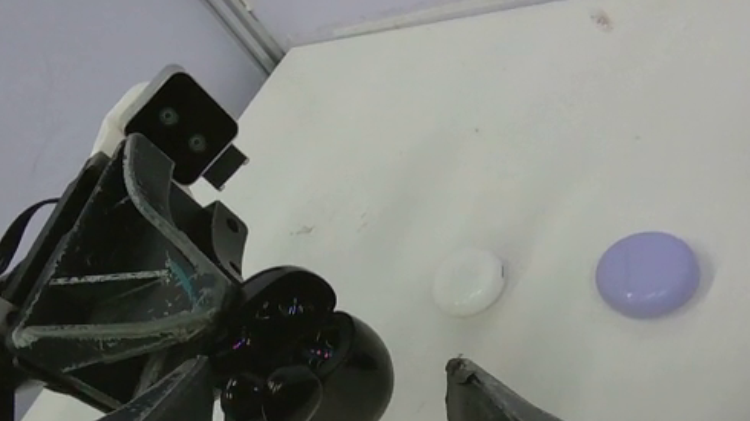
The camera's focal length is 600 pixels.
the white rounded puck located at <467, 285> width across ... 4.9 cm
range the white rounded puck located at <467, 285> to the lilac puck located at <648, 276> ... 11.2 cm
